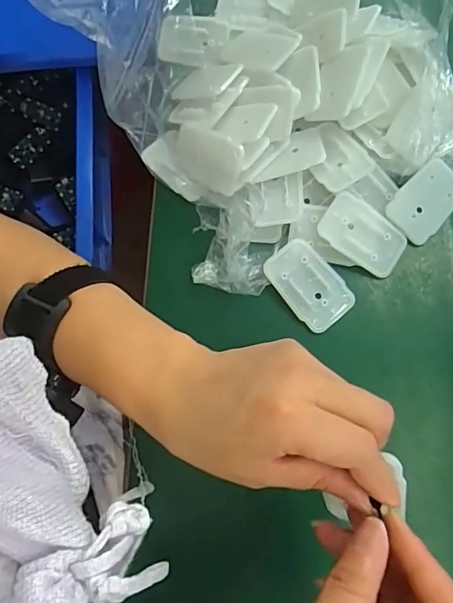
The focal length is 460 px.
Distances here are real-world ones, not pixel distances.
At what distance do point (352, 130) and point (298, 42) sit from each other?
0.288ft

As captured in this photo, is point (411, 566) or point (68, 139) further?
point (68, 139)

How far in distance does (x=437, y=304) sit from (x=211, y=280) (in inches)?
6.94

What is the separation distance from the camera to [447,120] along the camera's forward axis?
0.35 metres

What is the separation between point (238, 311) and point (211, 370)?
0.432ft

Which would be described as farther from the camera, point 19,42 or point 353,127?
point 19,42

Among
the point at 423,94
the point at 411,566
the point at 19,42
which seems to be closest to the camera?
the point at 411,566

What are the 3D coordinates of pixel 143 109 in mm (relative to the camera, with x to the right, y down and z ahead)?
(-72, -172, 407)

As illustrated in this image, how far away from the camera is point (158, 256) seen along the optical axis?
1.270 ft

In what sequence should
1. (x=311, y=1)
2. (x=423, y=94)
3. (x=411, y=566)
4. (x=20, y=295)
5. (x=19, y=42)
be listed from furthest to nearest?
1. (x=19, y=42)
2. (x=311, y=1)
3. (x=423, y=94)
4. (x=20, y=295)
5. (x=411, y=566)

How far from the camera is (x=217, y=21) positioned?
0.40 m

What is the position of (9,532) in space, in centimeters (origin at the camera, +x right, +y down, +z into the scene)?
(-7.7, 8.3, 18.4)

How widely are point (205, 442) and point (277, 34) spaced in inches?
13.41

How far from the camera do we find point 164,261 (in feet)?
1.26

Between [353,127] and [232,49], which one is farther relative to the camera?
[232,49]

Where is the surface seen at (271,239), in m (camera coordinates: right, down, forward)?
(0.037, -0.051, 0.370)

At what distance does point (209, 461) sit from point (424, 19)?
1.196 feet

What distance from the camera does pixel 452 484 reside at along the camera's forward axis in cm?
31.6

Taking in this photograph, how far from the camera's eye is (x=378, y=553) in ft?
0.68

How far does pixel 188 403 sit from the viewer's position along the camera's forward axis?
228mm

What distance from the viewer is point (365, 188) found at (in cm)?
35.6

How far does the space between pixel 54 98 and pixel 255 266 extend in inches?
18.35

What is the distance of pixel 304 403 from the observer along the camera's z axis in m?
0.20
